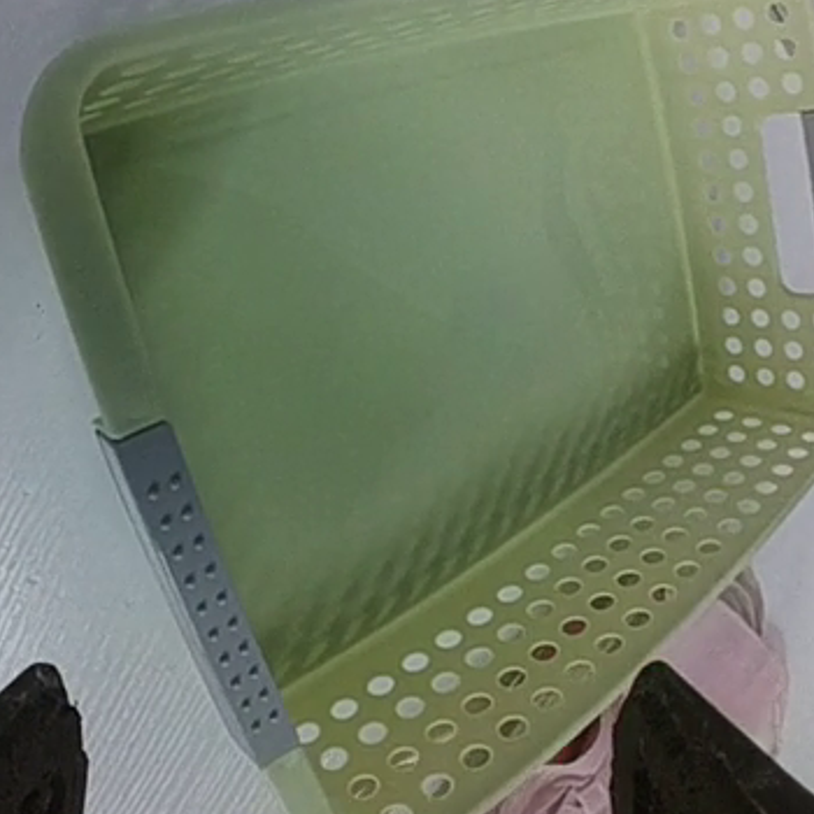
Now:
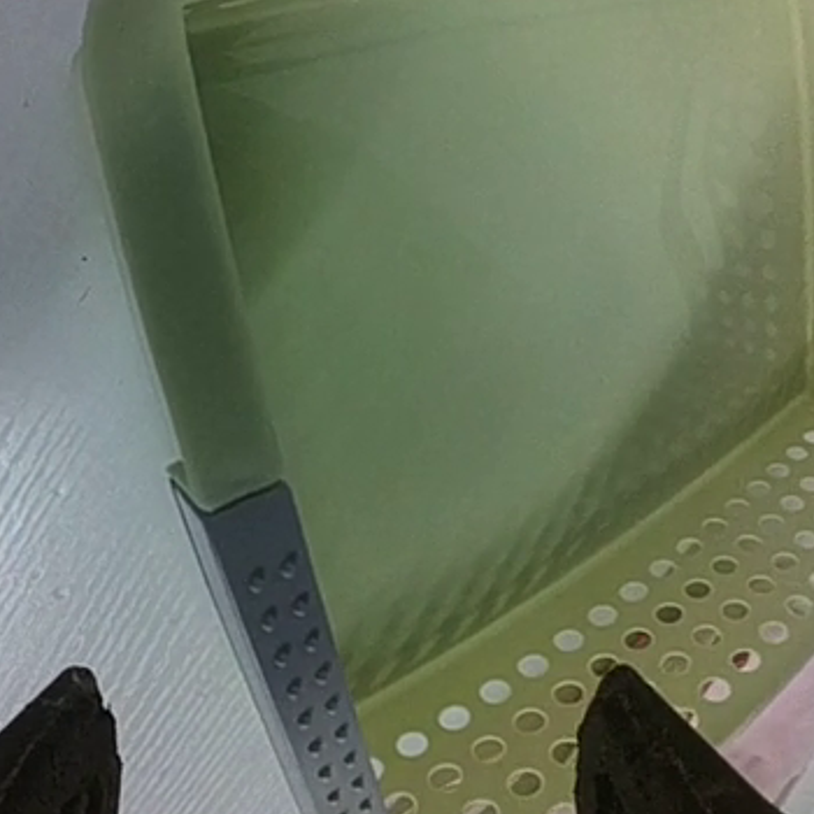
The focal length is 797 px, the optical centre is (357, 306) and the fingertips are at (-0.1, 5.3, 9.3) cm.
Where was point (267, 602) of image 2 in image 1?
[164, 510]
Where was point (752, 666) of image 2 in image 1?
[643, 622]
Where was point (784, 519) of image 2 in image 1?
[676, 500]
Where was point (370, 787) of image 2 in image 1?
[268, 680]
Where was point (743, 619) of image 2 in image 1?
[635, 585]
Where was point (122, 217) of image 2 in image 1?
[48, 248]
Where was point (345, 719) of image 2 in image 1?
[235, 612]
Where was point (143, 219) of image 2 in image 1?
[58, 246]
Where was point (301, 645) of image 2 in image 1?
[191, 544]
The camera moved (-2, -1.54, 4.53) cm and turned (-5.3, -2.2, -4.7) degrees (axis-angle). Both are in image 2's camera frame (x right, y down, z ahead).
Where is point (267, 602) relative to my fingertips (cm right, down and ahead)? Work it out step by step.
In image 1: (164, 510)
Lens distortion: significant, but it mostly cancels in the depth
With the camera's turn undone = (164, 510) rotated by (5.3, 2.2, 4.7) degrees = (187, 417)
Parallax in y = 417 - 602 = -185 px
Pixels from centre = 417 - 306 = 111 px
Depth = (focal length · move down - pixels from centre · move ahead) / parallax = (797 · (-1.54) - 111 · 4.53) / (-185) = (-1227.38 - 502.83) / (-185) = -1730.21 / (-185) = 9.4 cm
Right of the camera ≈ -1.1 cm
Down from the camera ≈ 3.7 cm
From the fingertips = (right, down, depth) - fingertips = (-1.1, 3.7, 9.4) - (-0.1, 5.3, 9.3) = (-1.0, -1.6, 0.1) cm
If I closed now, would that point be between the fingertips? maybe
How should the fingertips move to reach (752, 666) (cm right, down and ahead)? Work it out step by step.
In image 1: (643, 622)
Lens distortion: too large to triangulate
Estimated depth ≈ 19.6 cm
Right of the camera ≈ 11.5 cm
Down from the camera ≈ 10.5 cm
From the fingertips = (right, down, depth) - fingertips = (11.5, 10.5, 19.6) - (-0.1, 5.3, 9.3) = (11.6, 5.2, 10.3) cm
If I closed now, would that point be between the fingertips? no
